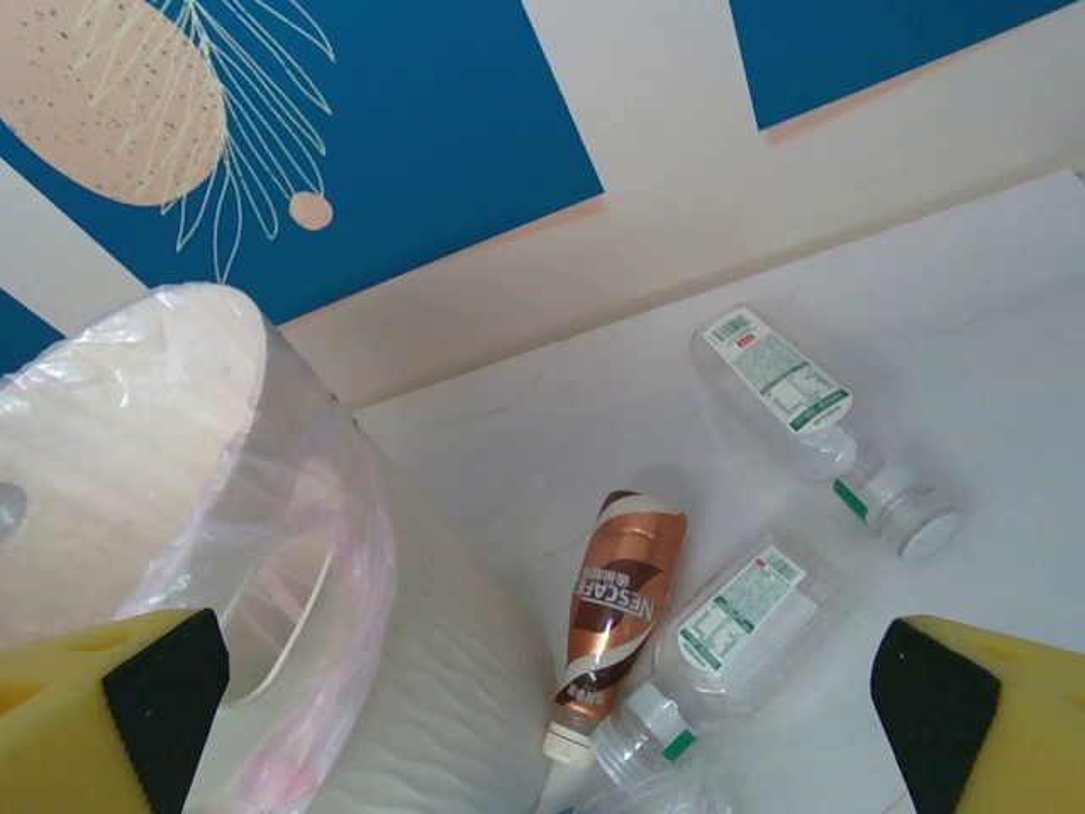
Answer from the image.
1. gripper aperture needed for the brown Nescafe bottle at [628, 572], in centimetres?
Maybe 4.6 centimetres.
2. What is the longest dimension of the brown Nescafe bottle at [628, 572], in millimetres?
It's about 160 millimetres long.
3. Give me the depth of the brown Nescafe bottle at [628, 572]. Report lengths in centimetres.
Somewhere near 40.2 centimetres.
